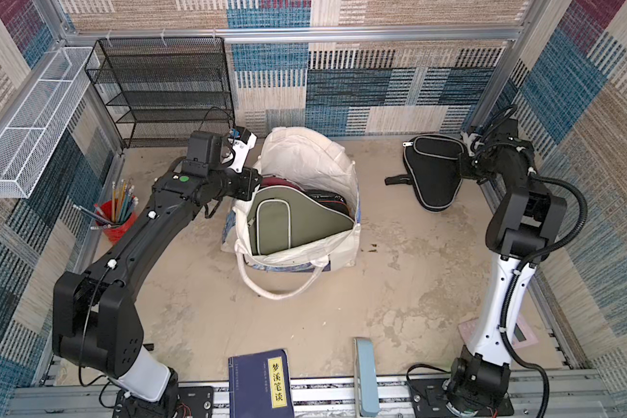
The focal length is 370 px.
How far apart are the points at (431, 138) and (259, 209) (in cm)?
62.3
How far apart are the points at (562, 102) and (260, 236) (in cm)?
77.0
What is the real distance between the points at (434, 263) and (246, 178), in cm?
55.9
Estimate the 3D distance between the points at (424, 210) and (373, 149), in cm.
27.6
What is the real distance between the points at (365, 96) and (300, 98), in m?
0.206
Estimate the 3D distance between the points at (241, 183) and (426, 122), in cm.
77.5
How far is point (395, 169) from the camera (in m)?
1.147
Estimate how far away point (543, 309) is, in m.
0.921
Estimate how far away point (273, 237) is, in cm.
85.6
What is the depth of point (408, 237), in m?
0.996
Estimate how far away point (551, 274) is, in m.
0.910
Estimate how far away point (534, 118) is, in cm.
95.3
